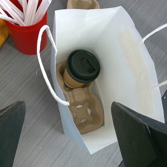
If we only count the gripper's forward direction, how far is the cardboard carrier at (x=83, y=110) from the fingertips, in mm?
154
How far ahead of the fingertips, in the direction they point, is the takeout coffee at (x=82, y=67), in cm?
18.0
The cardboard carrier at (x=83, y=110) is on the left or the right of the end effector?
right
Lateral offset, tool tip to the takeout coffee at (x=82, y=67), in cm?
3.1 right
